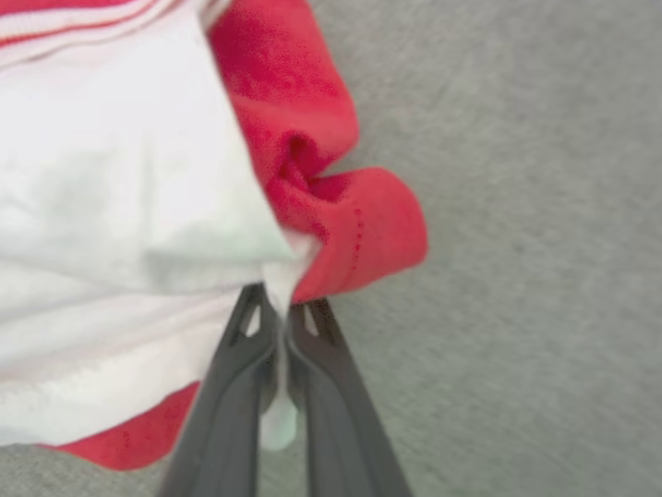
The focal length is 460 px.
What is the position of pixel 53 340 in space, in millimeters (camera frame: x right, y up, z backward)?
(-74, -24, -110)

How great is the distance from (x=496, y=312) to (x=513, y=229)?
0.084 feet

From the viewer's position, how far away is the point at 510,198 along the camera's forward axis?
14.2 cm

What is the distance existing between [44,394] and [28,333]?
0.017m

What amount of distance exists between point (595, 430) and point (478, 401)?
40mm

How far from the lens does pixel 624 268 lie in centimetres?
15.0

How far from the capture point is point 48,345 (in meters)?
0.110

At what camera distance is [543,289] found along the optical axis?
14.4 centimetres

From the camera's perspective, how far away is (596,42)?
151 millimetres

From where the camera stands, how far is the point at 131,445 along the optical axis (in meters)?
0.117

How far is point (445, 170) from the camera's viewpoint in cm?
13.8

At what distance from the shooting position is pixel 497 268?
0.141 metres

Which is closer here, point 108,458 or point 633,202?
point 108,458

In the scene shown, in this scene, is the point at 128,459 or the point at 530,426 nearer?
the point at 128,459

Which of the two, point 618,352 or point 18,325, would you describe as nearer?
point 18,325

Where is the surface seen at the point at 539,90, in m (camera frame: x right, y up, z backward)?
(0.064, 0.049, -0.145)

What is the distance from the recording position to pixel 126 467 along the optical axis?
119 mm

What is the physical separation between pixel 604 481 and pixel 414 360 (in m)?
0.074

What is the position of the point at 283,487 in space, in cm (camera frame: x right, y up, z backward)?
(-1.4, -7.0, -12.9)

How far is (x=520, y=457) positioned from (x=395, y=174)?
9.5 cm

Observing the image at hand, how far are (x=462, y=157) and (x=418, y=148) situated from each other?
0.045ft
